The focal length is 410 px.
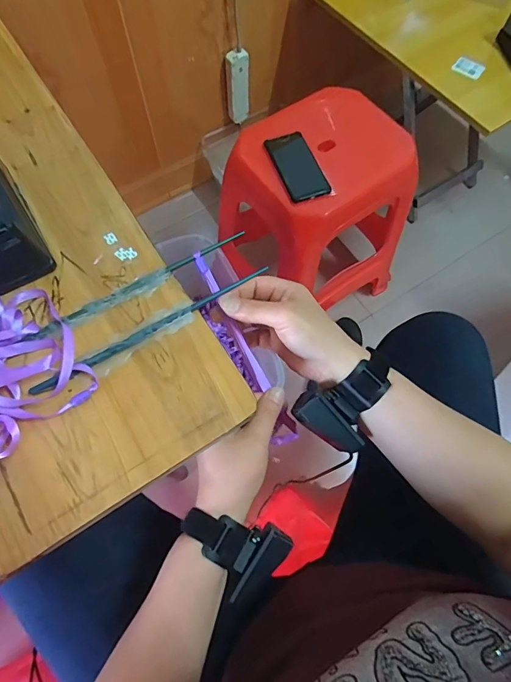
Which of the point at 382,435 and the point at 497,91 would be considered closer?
the point at 382,435

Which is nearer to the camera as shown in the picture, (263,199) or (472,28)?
(263,199)

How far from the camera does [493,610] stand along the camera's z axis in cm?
24.8

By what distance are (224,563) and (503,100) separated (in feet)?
3.695

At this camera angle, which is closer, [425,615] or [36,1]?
[425,615]

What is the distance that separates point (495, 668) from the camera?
8.22 inches

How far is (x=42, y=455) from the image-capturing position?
0.328 meters

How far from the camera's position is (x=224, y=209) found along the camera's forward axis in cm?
101.2

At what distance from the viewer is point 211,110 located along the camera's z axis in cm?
115.8

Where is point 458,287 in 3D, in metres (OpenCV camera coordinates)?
(0.654, -0.174, 1.309)

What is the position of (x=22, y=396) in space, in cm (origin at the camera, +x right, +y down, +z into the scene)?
(-19.7, 4.7, 34.4)

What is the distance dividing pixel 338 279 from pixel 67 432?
77.9 centimetres

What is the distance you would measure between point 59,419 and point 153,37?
959mm

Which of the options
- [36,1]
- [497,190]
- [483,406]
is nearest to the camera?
[483,406]

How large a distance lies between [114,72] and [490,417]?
1.017 metres

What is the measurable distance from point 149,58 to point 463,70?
0.705 m

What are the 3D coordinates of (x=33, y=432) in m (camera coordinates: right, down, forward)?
(-0.183, 0.076, 0.336)

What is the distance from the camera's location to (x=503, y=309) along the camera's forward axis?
122.8 centimetres

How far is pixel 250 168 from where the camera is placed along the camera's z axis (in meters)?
0.780

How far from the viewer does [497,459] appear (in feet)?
1.122

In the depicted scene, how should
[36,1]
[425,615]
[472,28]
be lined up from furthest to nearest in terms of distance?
[472,28] → [36,1] → [425,615]

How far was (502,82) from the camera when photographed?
36.22 inches

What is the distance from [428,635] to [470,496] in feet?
0.470
